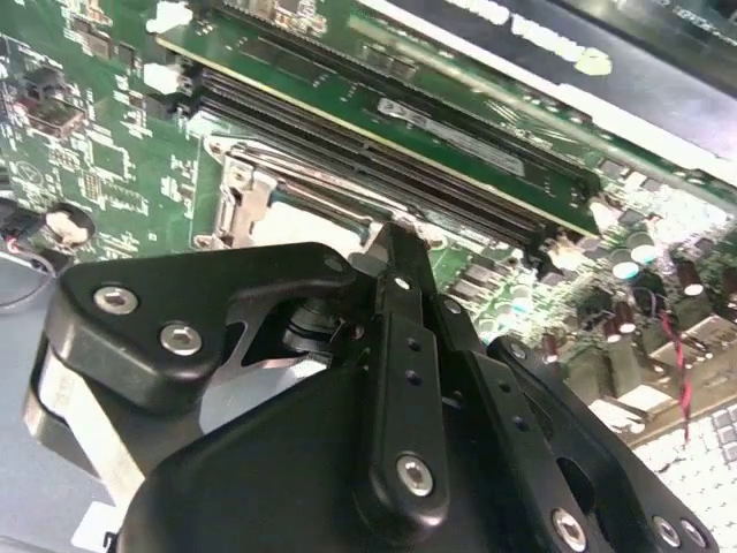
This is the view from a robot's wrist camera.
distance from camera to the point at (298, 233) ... 19cm.
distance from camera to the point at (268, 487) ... 6cm.
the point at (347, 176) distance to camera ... 17cm.
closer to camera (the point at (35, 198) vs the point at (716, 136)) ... The point at (716, 136).
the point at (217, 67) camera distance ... 12cm.
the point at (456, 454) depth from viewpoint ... 8cm.
